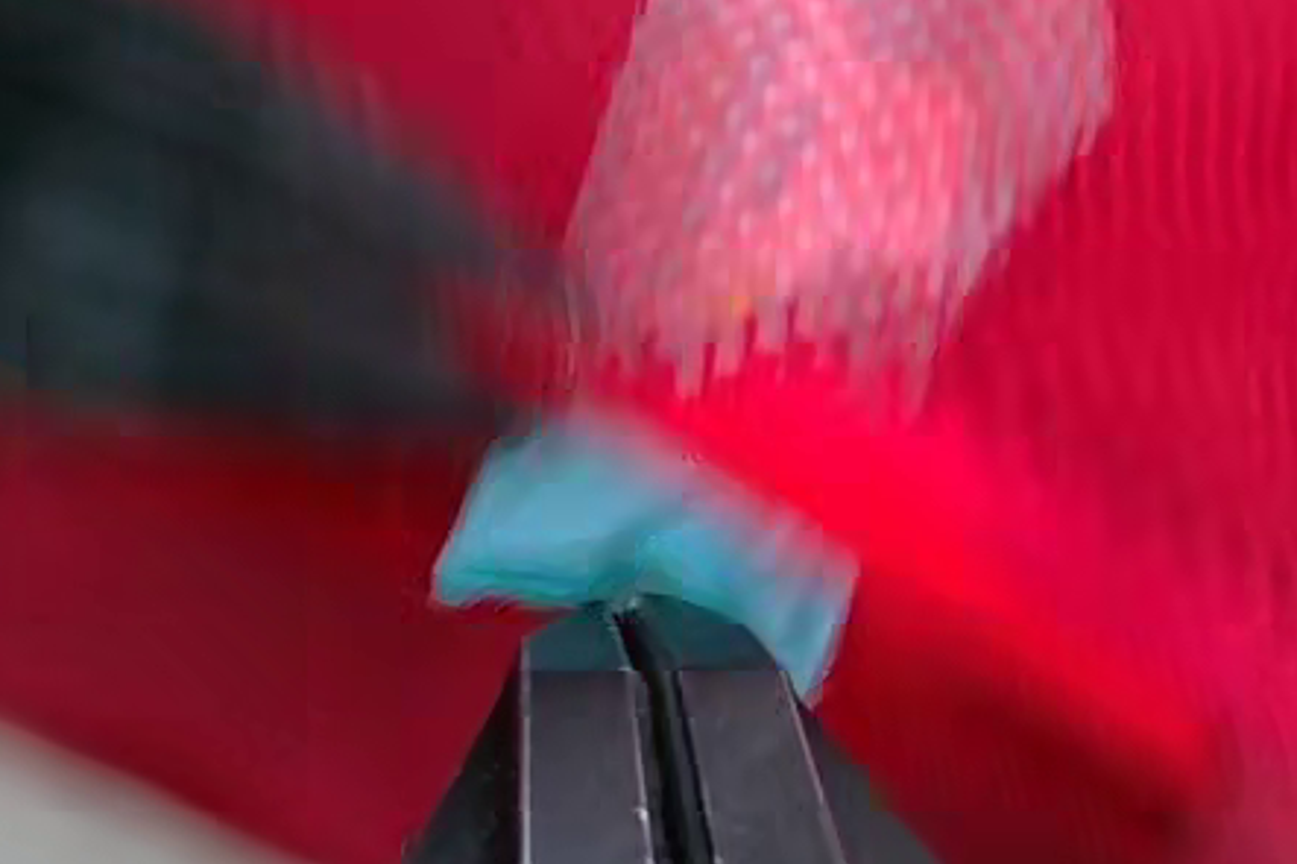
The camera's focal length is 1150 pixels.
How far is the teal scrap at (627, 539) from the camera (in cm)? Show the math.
Physical size ≈ 3.2 cm
Opposite edges: (465, 497), (850, 598)
Size in pixels = √((850 - 465)² + (598 - 497)²) = 398 px
Depth = focal length × physical size / size in pixels = 1150 × 3.2 / 398 = 9.2 cm
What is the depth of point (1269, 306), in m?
0.109
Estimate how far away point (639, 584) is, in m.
0.091
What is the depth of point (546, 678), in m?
0.074
